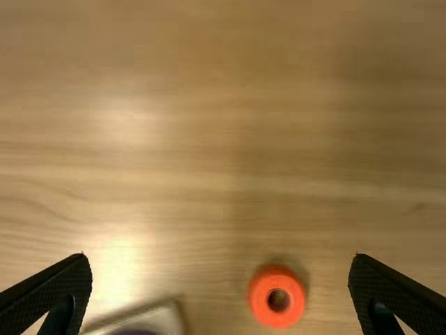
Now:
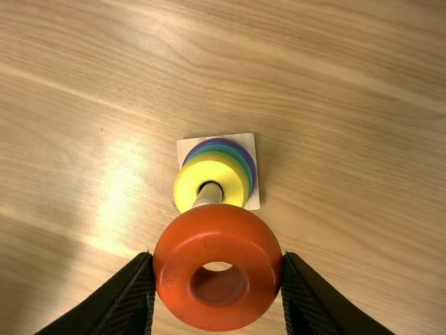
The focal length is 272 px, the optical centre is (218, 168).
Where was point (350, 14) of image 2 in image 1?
[261, 110]
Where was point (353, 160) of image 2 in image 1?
[328, 297]
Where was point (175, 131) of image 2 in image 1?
hidden
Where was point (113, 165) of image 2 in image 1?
out of view
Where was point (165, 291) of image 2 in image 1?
moved
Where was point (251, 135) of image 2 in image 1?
[167, 309]
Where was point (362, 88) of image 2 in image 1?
[307, 197]
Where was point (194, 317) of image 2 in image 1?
moved
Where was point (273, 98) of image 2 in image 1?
[192, 241]
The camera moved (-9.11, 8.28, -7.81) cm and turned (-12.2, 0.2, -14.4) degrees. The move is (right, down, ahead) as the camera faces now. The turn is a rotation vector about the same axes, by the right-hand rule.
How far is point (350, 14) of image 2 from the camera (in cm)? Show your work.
Same point in image 1: (261, 110)
Lens distortion: small
With the camera's turn undone = (261, 110) rotated by (12.2, -0.2, 14.4) degrees = (284, 60)
Disparity in x = 284 - 350 = -66 px
Pixels from centre = 284 - 218 = 66 px
Depth = (focal length × move right - pixels from centre × move ahead) / disparity = (272 × (-9.11) - 66 × (-7.81)) / (-66) = (-2477.92 - (-515.46)) / (-66) = -1962.46 / (-66) = 29.7 cm
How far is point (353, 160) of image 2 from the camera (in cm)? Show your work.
Same point in image 1: (328, 297)
Lens distortion: small
With the camera's turn undone = (328, 297) rotated by (12.2, -0.2, 14.4) degrees = (292, 253)
Disparity in y = 253 - 160 = 93 px
Pixels from centre = 253 - 168 = 85 px
Depth = (focal length × move down - pixels from centre × move ahead) / disparity = (272 × 8.28 - 85 × (-7.81)) / 93 = (2252.16 - (-663.85)) / 93 = 2916.01 / 93 = 31.4 cm
